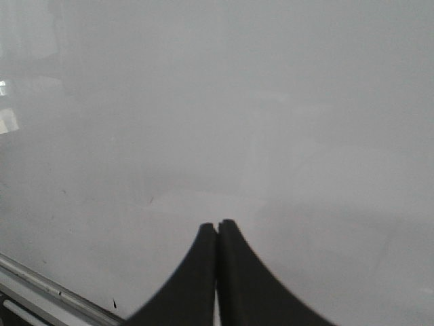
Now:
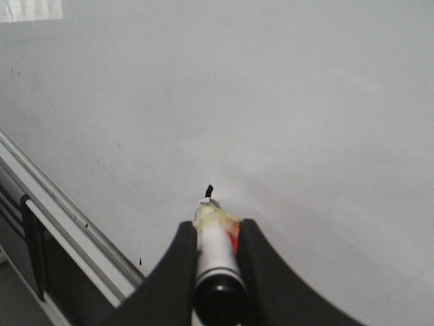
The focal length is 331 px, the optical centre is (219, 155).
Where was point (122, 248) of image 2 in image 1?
[95, 298]
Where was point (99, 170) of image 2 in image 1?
[56, 227]
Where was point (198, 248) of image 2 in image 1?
on the gripper
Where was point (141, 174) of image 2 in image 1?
[90, 210]
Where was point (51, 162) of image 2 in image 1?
[16, 243]
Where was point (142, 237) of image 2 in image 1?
[107, 274]
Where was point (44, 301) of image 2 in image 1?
out of view
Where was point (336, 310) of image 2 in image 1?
on the gripper
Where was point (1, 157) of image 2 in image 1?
out of view
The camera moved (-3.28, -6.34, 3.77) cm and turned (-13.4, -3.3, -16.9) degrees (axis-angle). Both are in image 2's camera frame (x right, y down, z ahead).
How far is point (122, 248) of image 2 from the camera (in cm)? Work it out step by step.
Match in image 1: (95, 298)
Lens distortion: small
Corrected for the turn = (95, 298) rotated by (13.4, 3.3, 16.9) degrees = (100, 177)
Parallax in y = 177 − 248 = -71 px
Pixels from centre = 177 − 155 = 22 px
Depth = (focal length × move down − pixels from centre × move ahead) ÷ parallax = (331 × (-6.34) − 22 × 3.77) ÷ (-71) = (-2098.54 − 82.94) ÷ (-71) = -2181.48 ÷ (-71) = 30.7 cm
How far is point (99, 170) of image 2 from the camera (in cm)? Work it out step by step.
Match in image 1: (56, 227)
Lens distortion: small
Corrected for the turn = (56, 227) rotated by (13.4, 3.3, 16.9) degrees = (78, 103)
Parallax in y = 103 − 170 = -67 px
Pixels from centre = 103 − 155 = -52 px
Depth = (focal length × move down − pixels from centre × move ahead) ÷ parallax = (331 × (-6.34) − (-52) × 3.77) ÷ (-67) = (-2098.54 − (-196.04)) ÷ (-67) = -1902.5 ÷ (-67) = 28.4 cm
